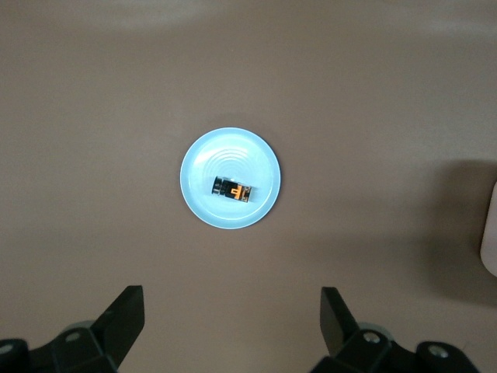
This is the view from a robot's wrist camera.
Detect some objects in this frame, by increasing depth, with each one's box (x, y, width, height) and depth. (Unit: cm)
- black battery: [211, 176, 41, 26]; 53.4 cm
- light blue plate: [180, 127, 100, 102]; 55.9 cm

